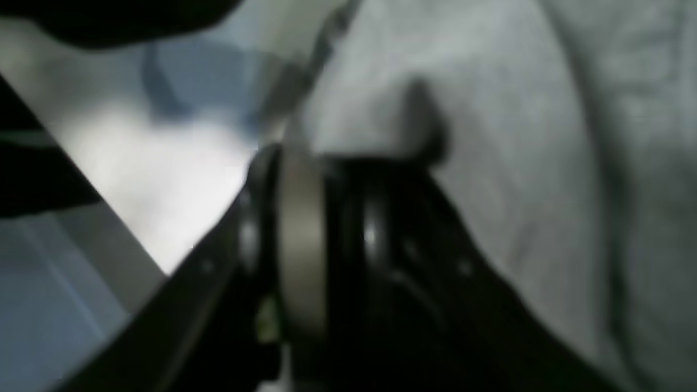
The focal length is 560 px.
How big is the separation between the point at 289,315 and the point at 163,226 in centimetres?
19.6

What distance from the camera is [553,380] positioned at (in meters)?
0.06

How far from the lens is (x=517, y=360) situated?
6.7 centimetres

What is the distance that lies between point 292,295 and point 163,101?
7.34 inches

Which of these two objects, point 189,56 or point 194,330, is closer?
point 194,330

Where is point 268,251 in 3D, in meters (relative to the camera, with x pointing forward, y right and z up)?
(0.092, -0.013, -0.009)

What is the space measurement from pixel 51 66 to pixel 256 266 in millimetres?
255

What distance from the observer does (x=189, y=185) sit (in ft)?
0.83

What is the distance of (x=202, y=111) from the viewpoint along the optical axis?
241 mm

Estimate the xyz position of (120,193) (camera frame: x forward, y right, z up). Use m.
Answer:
(0.282, -0.117, 0.001)

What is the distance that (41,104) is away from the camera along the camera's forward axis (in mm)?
301

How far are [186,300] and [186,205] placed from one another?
190mm

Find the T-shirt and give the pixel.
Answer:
(640, 163)

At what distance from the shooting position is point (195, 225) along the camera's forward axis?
0.26 metres

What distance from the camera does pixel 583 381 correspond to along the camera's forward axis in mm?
64

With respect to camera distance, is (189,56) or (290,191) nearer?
(290,191)

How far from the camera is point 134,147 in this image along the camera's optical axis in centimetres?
26.9
